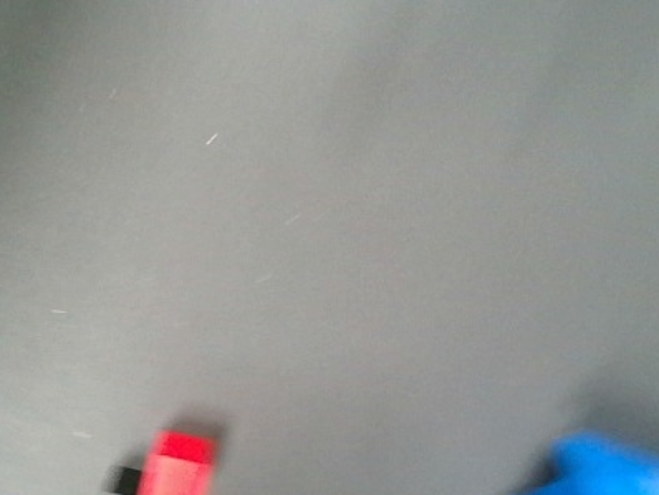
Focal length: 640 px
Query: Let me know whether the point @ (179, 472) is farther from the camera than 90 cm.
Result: no
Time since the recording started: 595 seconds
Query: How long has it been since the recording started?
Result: 595 seconds
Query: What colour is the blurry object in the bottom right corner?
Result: The object in the bottom right corner is blue.
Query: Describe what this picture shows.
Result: A mostly bare grey surface with a few light scratch-like marks, a blurry red block-like object with a black part at the lower left, and a blurry blue object at the lower right.
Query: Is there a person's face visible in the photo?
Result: No, there is no face in view.
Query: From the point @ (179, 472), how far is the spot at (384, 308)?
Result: around 16.7 cm
